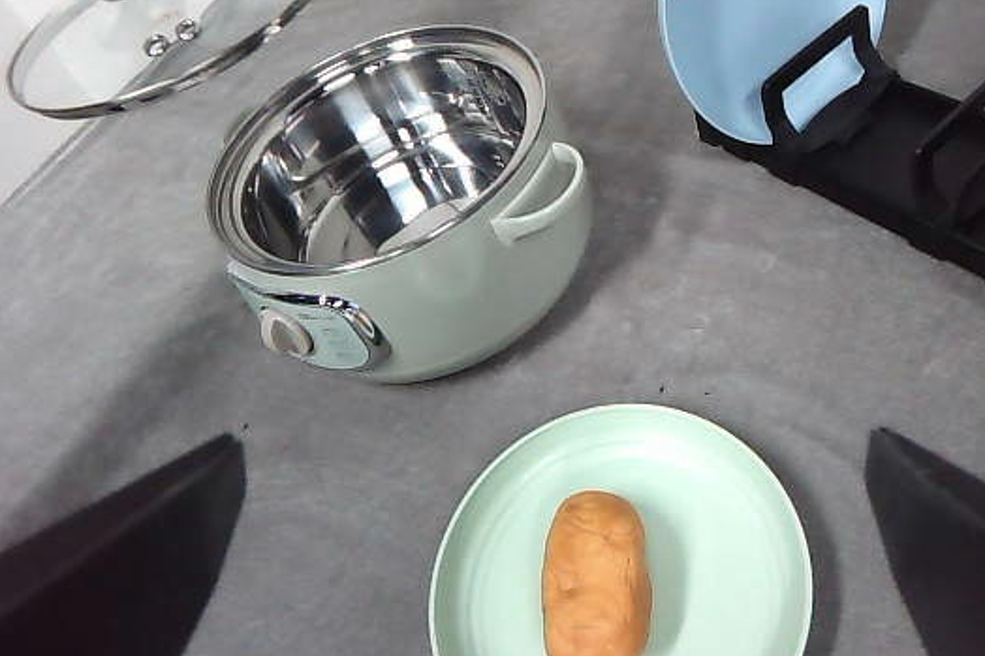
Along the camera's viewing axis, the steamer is 65.5 cm out.
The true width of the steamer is 21.9 cm.
